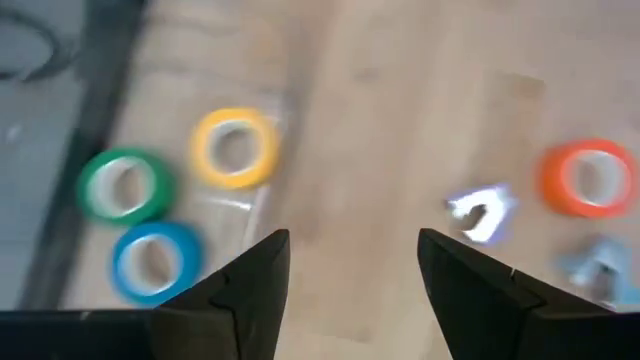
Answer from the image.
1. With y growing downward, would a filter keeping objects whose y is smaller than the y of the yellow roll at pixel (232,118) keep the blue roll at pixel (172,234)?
No.
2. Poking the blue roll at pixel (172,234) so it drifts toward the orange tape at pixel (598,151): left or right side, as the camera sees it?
Left.
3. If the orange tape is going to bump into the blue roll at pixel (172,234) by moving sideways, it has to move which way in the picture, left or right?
Left.
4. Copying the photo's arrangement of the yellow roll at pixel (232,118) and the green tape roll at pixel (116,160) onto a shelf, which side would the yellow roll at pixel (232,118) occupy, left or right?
Right.
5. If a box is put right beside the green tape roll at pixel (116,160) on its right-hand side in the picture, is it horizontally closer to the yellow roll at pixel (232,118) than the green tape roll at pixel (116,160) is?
Yes.
